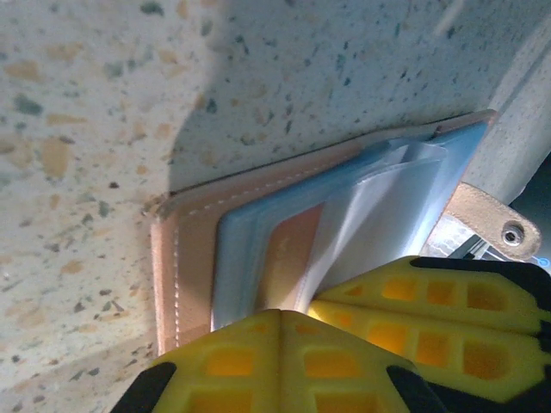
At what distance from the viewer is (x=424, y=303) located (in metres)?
0.100

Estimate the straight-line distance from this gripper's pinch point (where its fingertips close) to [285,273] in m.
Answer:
0.016

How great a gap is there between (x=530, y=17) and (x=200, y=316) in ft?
0.568

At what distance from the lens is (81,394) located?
0.072 m

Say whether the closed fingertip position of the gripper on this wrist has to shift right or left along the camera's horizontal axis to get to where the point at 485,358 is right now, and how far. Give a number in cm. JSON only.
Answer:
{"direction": "right", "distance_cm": 5.2}

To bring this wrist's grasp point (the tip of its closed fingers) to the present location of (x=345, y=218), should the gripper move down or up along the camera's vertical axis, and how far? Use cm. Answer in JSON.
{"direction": "up", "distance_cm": 3.1}

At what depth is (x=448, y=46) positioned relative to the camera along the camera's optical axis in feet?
0.339

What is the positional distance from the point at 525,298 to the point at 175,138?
0.331ft

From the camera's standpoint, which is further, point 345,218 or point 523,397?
point 345,218

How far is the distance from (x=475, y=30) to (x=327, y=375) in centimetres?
11.6

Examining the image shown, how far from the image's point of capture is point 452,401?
75 mm

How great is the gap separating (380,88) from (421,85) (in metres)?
0.024

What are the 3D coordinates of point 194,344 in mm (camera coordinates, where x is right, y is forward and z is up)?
(-17, 70, -29)

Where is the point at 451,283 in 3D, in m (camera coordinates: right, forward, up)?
(0.055, 0.104, -0.024)

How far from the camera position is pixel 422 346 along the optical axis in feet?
0.298

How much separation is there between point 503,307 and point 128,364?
0.330 feet

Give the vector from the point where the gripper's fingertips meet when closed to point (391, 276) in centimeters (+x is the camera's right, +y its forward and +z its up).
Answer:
(3.8, 1.9, 1.1)

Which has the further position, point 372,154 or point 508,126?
point 508,126

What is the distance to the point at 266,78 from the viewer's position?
61mm

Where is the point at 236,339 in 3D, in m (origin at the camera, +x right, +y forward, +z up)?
(-0.009, 0.073, -0.029)

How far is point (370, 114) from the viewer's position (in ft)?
0.305

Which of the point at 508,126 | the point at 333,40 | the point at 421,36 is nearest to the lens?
the point at 333,40

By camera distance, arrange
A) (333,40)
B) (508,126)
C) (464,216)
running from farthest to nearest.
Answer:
1. (508,126)
2. (464,216)
3. (333,40)

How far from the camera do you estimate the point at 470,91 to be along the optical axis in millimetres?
137

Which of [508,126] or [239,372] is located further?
[508,126]

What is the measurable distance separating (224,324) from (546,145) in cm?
51.4

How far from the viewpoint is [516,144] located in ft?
0.904
